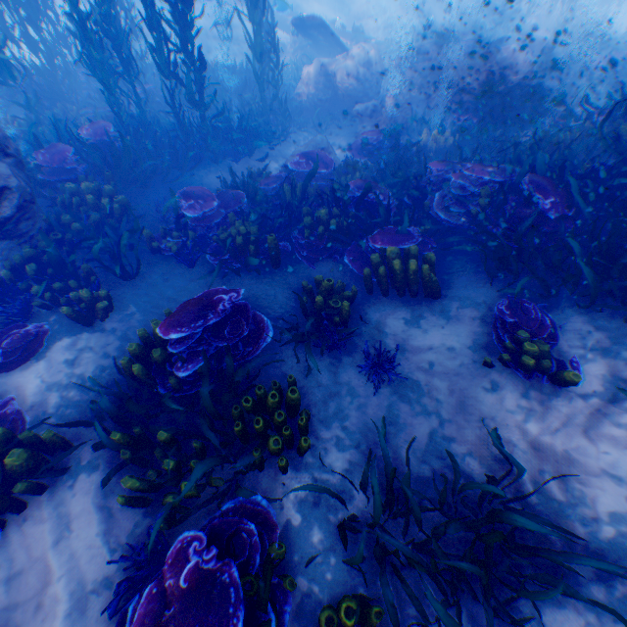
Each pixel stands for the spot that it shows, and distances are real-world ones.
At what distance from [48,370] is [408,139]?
474 inches

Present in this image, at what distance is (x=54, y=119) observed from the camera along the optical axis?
26.4 feet

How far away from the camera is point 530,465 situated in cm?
341

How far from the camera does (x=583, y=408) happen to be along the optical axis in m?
3.56

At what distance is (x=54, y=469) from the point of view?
3.60m

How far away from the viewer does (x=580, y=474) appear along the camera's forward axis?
10.7 ft

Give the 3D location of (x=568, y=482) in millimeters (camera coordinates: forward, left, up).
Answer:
(3248, -2644, -1751)

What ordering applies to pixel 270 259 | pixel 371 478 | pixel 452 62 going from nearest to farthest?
pixel 371 478, pixel 270 259, pixel 452 62

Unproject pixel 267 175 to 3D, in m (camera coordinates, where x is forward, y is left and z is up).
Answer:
(8.30, 1.21, 3.64)

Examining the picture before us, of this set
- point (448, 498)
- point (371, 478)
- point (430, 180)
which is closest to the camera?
point (371, 478)

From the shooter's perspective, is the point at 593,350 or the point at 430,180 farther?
the point at 430,180

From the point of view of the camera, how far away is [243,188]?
25.5 feet

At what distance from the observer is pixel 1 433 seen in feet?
10.9

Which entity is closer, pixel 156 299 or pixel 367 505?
pixel 367 505

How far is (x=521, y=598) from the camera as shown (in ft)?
9.39

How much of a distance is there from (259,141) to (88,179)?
4920 mm

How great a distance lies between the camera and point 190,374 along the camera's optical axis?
4207mm

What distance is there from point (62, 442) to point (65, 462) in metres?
0.32

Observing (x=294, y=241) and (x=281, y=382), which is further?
(x=294, y=241)

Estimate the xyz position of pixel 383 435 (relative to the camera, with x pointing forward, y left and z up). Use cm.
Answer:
(368, -82, -143)

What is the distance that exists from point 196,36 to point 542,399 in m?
9.74

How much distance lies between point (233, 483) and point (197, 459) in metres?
0.51

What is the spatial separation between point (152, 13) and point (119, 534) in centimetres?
970
